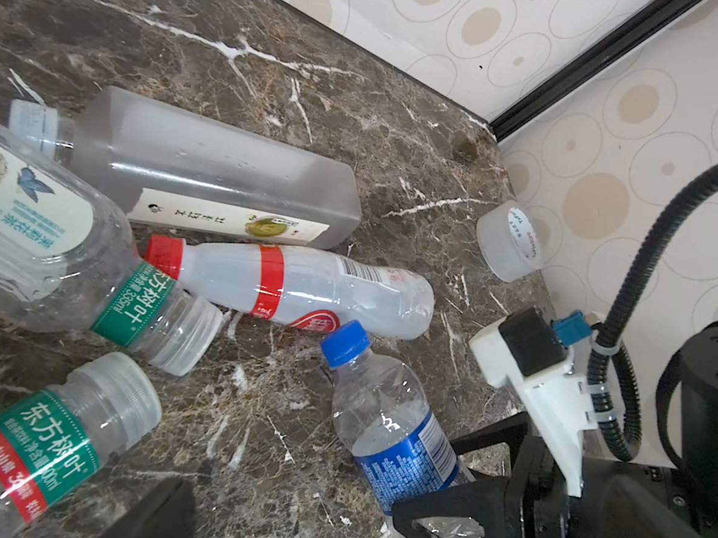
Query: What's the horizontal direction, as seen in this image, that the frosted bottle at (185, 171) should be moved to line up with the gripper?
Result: Right
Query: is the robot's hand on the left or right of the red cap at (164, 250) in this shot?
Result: Right
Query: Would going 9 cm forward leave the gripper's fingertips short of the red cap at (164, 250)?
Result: Yes
